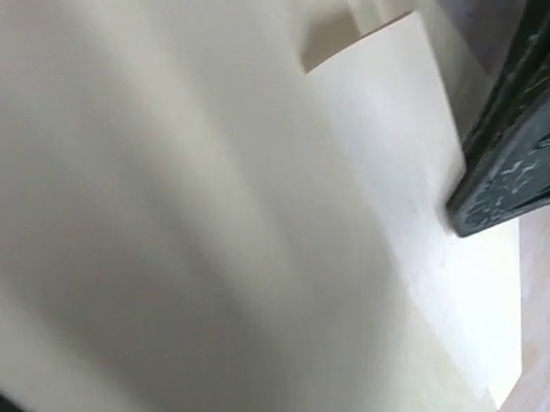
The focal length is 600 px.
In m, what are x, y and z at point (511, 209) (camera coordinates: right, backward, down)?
(0.070, -0.170, 0.001)

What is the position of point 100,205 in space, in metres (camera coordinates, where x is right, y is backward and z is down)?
(-0.032, -0.124, 0.000)

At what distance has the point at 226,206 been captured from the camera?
0.141 metres

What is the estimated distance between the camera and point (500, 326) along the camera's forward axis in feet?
0.708

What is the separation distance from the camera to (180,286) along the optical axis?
5.31 inches

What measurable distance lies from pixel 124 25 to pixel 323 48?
0.162 feet

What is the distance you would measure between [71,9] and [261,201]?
5.6 centimetres

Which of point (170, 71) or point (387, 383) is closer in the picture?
point (170, 71)

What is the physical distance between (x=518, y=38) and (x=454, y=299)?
0.087 m

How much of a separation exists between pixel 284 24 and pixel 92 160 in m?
0.054

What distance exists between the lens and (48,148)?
11.7 centimetres

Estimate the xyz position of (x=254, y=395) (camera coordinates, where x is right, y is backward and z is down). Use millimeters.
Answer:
(-4, -148, 46)

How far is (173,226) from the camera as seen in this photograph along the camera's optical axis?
134mm

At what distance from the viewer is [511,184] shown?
0.537 feet

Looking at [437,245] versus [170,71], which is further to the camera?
[437,245]

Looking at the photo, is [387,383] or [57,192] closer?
[57,192]

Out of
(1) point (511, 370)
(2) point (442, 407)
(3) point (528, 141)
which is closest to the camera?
(3) point (528, 141)

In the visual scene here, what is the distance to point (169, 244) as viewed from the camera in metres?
0.134

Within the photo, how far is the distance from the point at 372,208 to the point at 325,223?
0.016 meters

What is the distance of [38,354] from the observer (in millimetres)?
120

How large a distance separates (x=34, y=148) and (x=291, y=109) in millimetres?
58

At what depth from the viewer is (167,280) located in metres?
0.133

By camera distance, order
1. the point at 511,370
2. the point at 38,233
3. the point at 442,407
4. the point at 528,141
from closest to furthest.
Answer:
the point at 38,233, the point at 528,141, the point at 442,407, the point at 511,370
